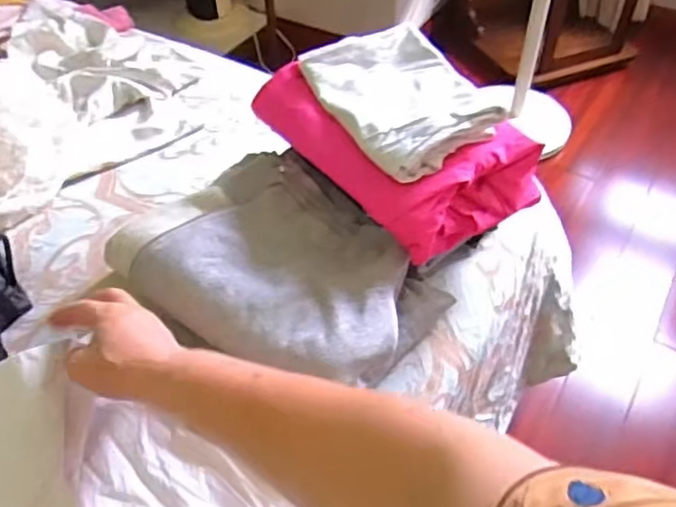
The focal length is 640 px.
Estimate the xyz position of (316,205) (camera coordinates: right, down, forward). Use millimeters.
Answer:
(-23, -52, 698)

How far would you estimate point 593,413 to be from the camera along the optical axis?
1.316 metres

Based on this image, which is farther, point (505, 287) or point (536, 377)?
point (536, 377)

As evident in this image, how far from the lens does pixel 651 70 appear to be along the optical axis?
7.666 feet

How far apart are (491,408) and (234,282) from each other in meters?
0.397

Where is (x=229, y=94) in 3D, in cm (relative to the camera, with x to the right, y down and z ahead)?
(-15.5, -22.8, 92.2)

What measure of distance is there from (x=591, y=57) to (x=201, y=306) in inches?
75.93

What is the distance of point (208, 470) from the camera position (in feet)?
1.776

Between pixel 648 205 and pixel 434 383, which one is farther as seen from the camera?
pixel 648 205

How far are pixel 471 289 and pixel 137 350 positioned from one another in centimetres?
37.5

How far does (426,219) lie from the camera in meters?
0.592

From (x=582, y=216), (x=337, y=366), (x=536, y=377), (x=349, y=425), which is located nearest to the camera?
(x=349, y=425)

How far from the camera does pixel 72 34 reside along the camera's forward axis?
1032 millimetres

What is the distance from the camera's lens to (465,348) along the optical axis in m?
0.668

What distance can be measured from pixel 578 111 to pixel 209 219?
1.765m

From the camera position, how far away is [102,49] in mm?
958

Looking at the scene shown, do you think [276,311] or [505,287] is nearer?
[276,311]

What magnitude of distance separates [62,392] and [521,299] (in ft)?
1.752

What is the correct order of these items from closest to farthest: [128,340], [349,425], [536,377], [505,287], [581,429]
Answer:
[349,425] → [128,340] → [505,287] → [536,377] → [581,429]

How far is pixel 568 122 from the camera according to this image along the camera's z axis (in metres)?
1.905

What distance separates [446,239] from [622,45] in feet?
5.975

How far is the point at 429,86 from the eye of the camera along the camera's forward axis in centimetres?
68.3

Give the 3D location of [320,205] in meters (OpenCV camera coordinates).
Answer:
(-0.019, -0.052, 0.699)
